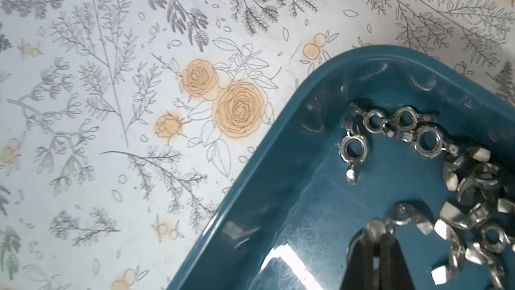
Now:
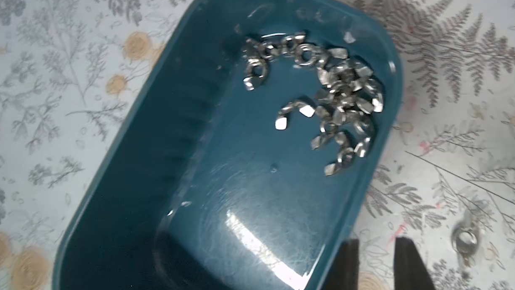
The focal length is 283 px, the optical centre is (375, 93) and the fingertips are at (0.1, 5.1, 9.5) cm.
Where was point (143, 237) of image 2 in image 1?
out of view
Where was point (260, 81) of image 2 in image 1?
[360, 166]
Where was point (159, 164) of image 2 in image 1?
[226, 273]
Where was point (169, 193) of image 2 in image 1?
out of view
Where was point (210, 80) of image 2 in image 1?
[302, 162]
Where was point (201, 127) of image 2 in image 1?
[279, 217]
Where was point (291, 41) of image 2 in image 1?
[409, 116]
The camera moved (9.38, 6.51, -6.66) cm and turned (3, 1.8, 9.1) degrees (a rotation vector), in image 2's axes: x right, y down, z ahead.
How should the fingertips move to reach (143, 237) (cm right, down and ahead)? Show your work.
Match in image 1: out of view, so can't triangulate
Depth by eye ≈ 22.0 cm
Right of the camera ≈ -18.1 cm
Down from the camera ≈ 10.5 cm
Offset = (right, down, depth) − fingertips = (-18.1, 10.5, 22.0) − (0.1, 5.1, 9.5) = (-18.2, 5.4, 12.5) cm
Would closing now pinch that exact spot? no
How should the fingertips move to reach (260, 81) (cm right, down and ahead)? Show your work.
Match in image 1: (360, 166)
Lens distortion: small
Corrected for the turn = (360, 166) rotated by (-3, -1.8, -9.1) degrees = (364, 184)
Parallax in x = 364 − 260 = 104 px
Pixels from centre = 364 − 375 = -11 px
Depth = (focal length × move right − pixels from centre × move ahead) / parallax = (283 × 9.38 − (-11) × (-6.66)) / 104 = (2654.54 − 73.26) / 104 = 2581.28 / 104 = 24.8 cm
Right of the camera = (x − centre x) × depth / focal length = (260 − 375) × 24.8 / 283 = -10.1 cm
Down from the camera = (y − centre y) × depth / focal length = (81 − 93) × 24.8 / 283 = -1.1 cm
Offset = (right, down, depth) − fingertips = (-10.1, -1.1, 24.8) − (0.1, 5.1, 9.5) = (-10.2, -6.2, 15.3) cm
Would closing now pinch that exact spot? no
